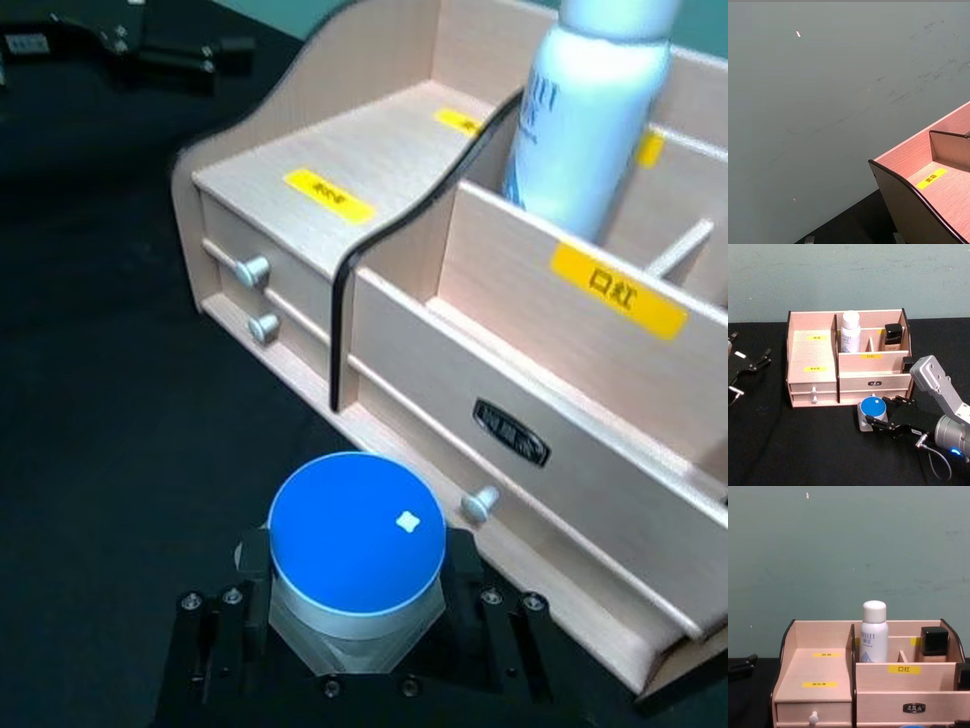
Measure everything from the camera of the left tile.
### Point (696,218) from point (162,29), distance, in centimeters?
Just about 60.4 cm.

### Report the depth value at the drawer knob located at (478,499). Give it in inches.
I'd estimate 9.2 in.

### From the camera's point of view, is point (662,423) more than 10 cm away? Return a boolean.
true

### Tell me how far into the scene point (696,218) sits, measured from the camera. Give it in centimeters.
Roughly 24.0 cm.

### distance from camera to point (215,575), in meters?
That's 0.231 m.

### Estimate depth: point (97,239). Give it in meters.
Roughly 0.372 m.

